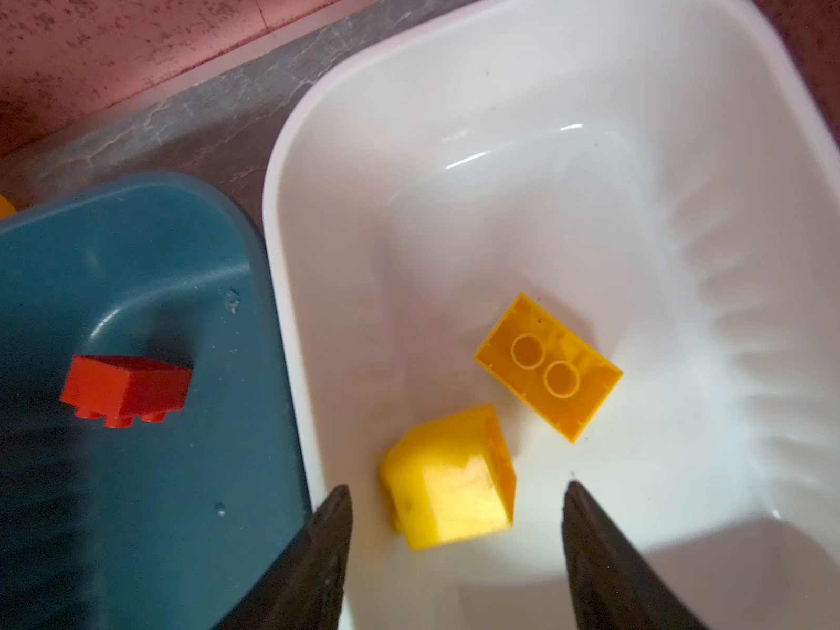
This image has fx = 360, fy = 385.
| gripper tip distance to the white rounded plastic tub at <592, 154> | 15.3 cm. |
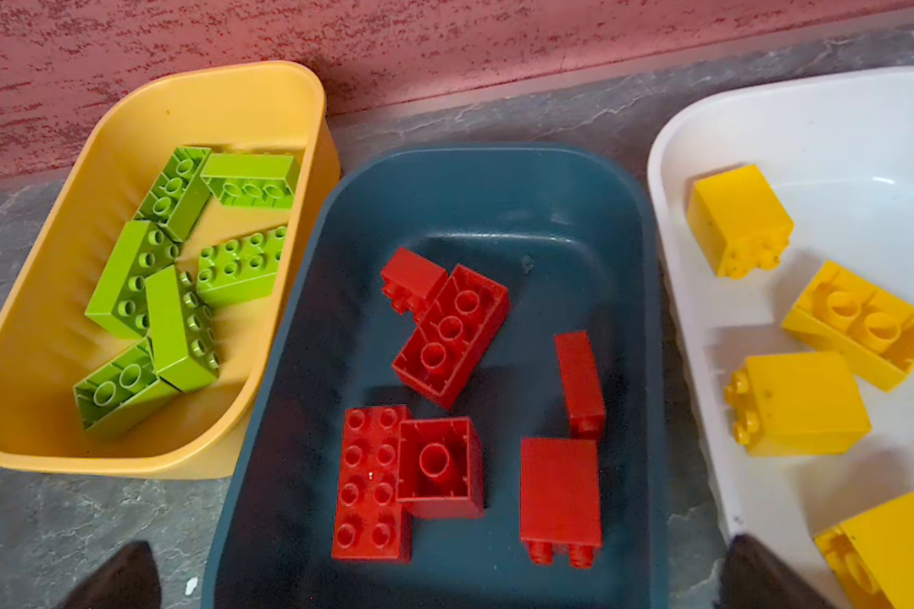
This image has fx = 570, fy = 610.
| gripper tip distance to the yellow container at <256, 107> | 35.5 cm. |
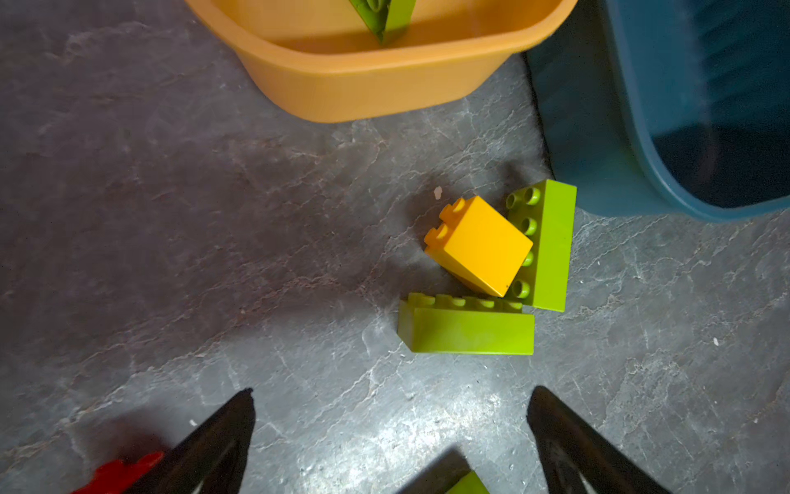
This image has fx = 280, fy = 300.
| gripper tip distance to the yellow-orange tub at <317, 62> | 11.0 cm. |
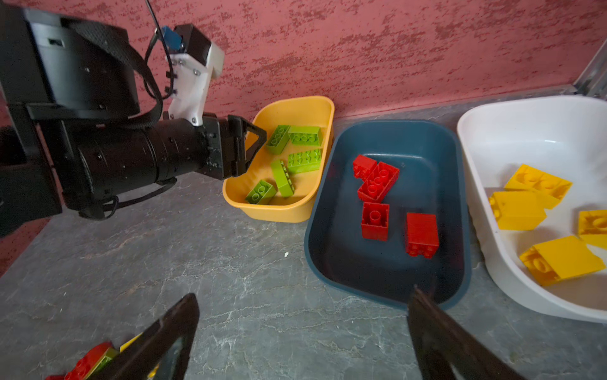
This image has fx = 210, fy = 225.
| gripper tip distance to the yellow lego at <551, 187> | 34.6 cm. |
